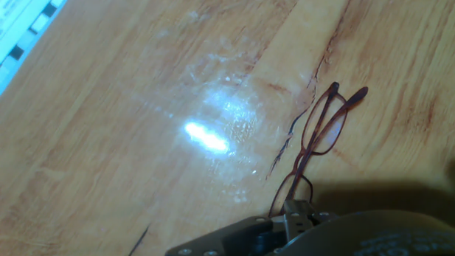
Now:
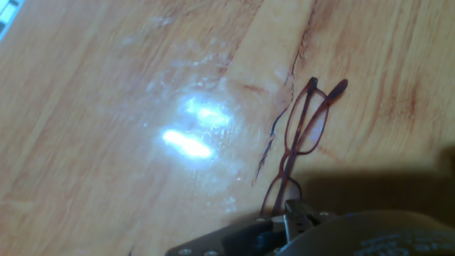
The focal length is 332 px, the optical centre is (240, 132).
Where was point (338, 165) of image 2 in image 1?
[351, 168]
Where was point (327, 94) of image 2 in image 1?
[346, 99]
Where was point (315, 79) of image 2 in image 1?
[337, 84]
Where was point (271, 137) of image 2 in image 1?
[288, 135]
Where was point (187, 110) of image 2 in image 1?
[213, 102]
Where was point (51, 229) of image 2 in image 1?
[79, 198]
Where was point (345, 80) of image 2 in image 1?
[366, 88]
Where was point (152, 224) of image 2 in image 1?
[170, 204]
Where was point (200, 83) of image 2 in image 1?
[227, 78]
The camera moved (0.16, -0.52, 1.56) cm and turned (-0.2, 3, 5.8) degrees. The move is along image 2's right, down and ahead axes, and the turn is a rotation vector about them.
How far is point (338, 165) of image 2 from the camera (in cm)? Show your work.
Same point in image 1: (351, 168)
Lens distortion: small
With the camera's turn undone = (351, 168) rotated by (0.2, -3, -5.8) degrees = (335, 156)
Disparity in y = 156 - 165 = -9 px, too small to triangulate
Estimated depth ~ 25.1 cm
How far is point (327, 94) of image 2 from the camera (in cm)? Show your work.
Same point in image 1: (346, 99)
Lens distortion: small
With the camera's turn undone = (346, 99) rotated by (0.2, -3, -5.8) degrees = (323, 89)
Disparity in y = 89 - 94 = -5 px, too small to triangulate
Estimated depth ~ 25.4 cm
